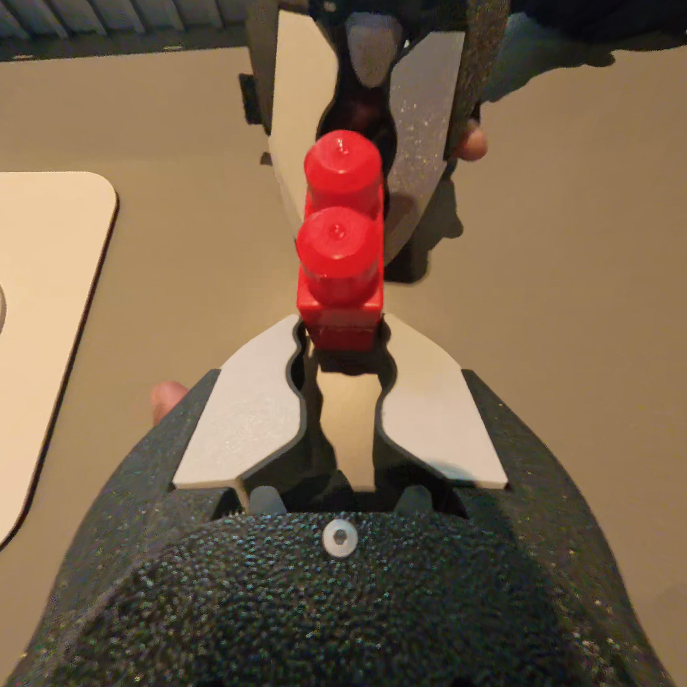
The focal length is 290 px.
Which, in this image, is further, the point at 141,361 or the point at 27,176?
the point at 27,176

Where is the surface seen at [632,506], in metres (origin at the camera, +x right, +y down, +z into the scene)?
(0.130, 0.074, 0.130)

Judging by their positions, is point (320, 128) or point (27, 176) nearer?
point (320, 128)

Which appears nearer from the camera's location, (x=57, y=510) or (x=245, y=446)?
(x=245, y=446)

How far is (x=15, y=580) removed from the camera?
0.128m

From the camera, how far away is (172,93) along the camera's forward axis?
219mm

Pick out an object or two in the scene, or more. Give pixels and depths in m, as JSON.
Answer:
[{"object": "slatted wall", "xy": [93, 18], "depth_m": 0.229}, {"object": "red two-stud mega block", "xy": [338, 253], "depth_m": 0.083}, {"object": "tan table", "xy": [539, 297], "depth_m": 0.162}]

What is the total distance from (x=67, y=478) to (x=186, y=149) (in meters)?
0.212

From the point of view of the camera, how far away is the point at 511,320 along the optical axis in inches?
6.24

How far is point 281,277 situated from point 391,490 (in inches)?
5.03

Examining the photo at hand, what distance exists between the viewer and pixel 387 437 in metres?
0.071

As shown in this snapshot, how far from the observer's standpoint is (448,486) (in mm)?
61

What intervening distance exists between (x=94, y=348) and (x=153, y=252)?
0.213 feet

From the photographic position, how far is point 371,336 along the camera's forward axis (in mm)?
125

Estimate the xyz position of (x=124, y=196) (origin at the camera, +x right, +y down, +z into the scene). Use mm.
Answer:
(-145, -97, 191)

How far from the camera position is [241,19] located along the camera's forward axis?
238 millimetres

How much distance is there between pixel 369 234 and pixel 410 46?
0.287 feet

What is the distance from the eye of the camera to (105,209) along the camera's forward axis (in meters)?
0.184
